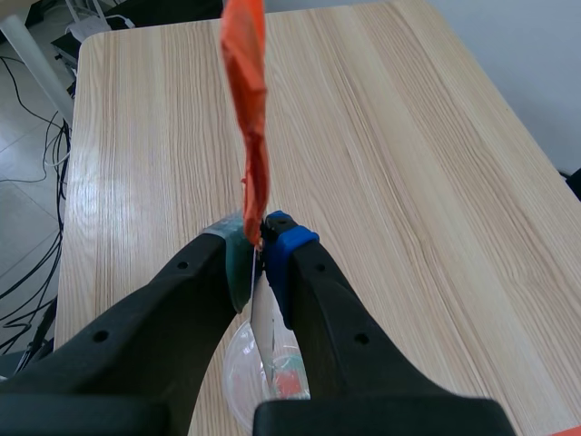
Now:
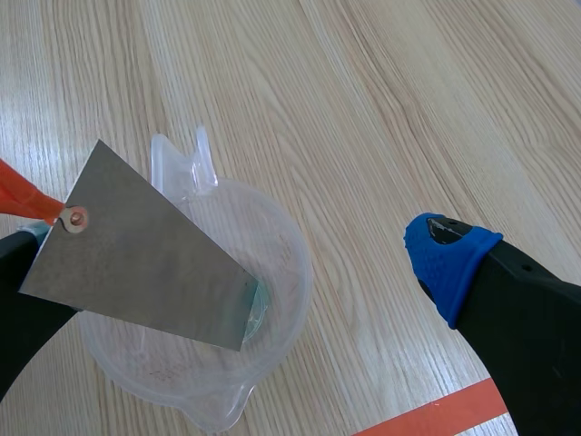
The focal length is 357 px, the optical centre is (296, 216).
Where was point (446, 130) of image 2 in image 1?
[451, 261]
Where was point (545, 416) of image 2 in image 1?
on the gripper
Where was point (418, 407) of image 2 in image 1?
out of view
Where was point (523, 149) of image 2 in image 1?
[508, 281]
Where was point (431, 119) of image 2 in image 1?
[440, 252]
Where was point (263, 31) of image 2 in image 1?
[321, 173]
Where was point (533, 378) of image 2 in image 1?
on the gripper
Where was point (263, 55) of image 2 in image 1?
[320, 192]
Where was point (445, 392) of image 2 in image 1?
out of view
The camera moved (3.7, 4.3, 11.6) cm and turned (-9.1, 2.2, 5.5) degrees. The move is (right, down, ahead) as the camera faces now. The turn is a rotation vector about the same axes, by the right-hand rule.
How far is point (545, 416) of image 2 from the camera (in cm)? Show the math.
In image 1: it moves with the camera, so can't triangulate
Depth by eye ≈ 6.7 cm
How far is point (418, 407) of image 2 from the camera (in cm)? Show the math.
In image 1: out of view, so can't triangulate
Depth by eye ≈ 21.9 cm
